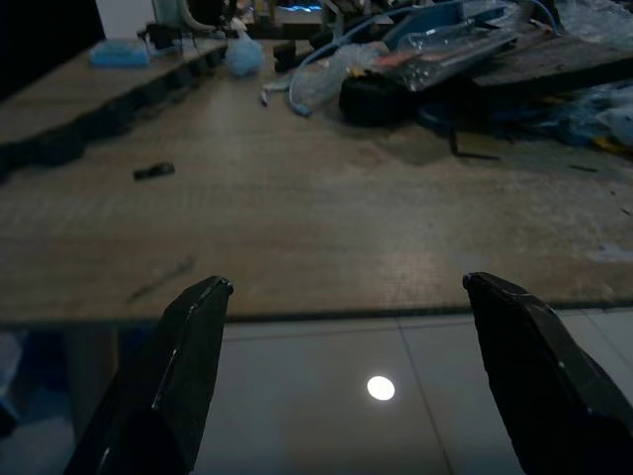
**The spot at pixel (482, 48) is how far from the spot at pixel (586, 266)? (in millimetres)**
271 mm

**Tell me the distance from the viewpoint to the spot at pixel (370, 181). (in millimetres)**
337 mm

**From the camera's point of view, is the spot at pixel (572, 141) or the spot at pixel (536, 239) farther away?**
the spot at pixel (572, 141)

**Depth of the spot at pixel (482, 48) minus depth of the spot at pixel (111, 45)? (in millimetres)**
-206 mm

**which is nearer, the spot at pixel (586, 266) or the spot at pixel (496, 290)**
the spot at pixel (496, 290)

